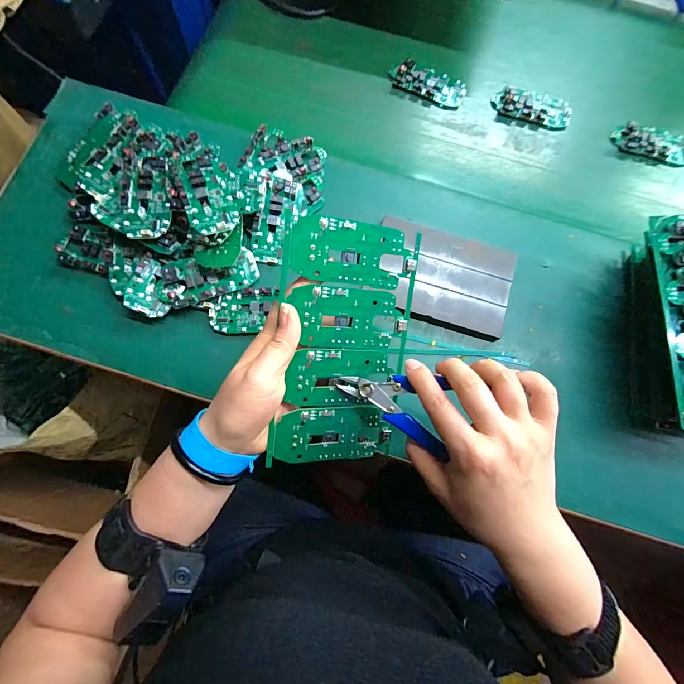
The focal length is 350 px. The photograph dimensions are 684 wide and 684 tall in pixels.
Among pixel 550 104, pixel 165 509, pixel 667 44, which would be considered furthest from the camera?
pixel 667 44

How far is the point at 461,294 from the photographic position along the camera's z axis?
361 mm

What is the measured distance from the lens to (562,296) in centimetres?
37.8

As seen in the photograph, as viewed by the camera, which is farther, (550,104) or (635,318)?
(550,104)

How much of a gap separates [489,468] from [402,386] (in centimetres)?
8.2

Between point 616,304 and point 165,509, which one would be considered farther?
point 616,304

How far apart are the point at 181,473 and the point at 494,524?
213 mm

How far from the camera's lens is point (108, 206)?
0.34 m

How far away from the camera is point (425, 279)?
0.36m

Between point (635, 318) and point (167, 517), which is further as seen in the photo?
point (635, 318)

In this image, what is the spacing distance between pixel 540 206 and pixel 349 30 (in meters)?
0.34

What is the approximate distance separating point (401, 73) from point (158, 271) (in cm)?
37.2

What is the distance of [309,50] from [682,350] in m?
0.53

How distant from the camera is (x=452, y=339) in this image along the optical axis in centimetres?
36.2

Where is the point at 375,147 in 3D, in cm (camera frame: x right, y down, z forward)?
(4.0, -23.3, 42.1)

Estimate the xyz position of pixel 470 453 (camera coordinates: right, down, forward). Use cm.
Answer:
(7.9, 6.9, 21.8)

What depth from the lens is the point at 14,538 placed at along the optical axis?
2.083 feet

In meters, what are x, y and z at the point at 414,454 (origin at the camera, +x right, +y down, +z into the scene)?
(0.055, 0.086, 0.267)

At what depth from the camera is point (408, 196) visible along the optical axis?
1.327 ft

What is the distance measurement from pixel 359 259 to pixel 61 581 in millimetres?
322

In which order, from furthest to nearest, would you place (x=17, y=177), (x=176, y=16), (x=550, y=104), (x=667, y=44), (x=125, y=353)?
1. (x=176, y=16)
2. (x=667, y=44)
3. (x=550, y=104)
4. (x=17, y=177)
5. (x=125, y=353)

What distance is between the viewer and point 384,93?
17.31 inches

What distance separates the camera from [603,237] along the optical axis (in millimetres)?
405
